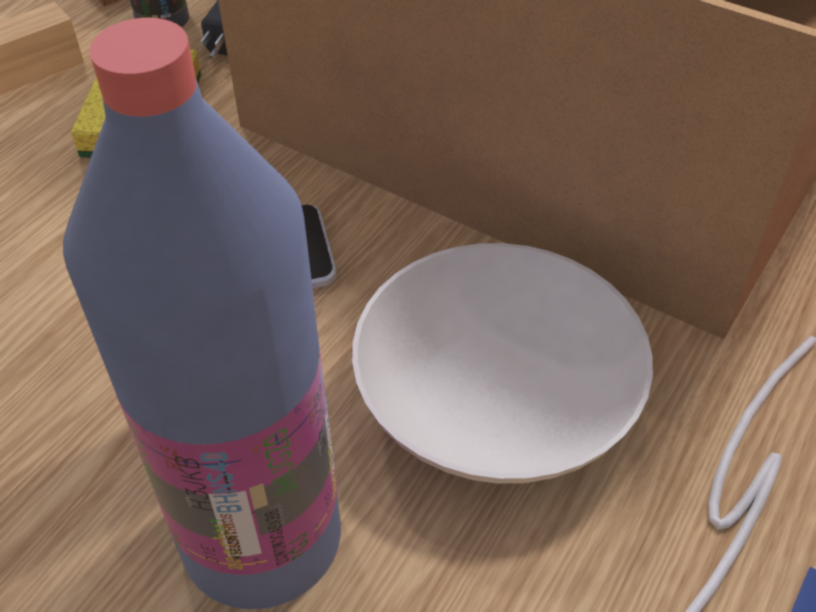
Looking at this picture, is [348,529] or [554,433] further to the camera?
[554,433]

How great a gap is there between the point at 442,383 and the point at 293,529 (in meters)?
0.165

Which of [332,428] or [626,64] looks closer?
[626,64]

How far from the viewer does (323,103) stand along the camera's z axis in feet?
2.275

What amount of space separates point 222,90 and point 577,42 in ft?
1.183

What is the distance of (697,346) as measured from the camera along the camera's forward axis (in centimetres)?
61.8

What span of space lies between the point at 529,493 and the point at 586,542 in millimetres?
41

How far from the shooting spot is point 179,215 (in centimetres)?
31.9

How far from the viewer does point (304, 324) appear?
0.381 metres

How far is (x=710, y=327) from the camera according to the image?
2.041ft

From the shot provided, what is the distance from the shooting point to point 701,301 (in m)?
0.612

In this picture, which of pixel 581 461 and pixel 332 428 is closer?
pixel 581 461

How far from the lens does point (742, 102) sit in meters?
0.505

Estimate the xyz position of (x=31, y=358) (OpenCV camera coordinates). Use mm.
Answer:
(-238, 33, 616)

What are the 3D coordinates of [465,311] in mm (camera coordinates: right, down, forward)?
(37, 4, 624)

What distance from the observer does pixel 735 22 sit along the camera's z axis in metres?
0.478

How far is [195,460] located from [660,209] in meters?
0.324
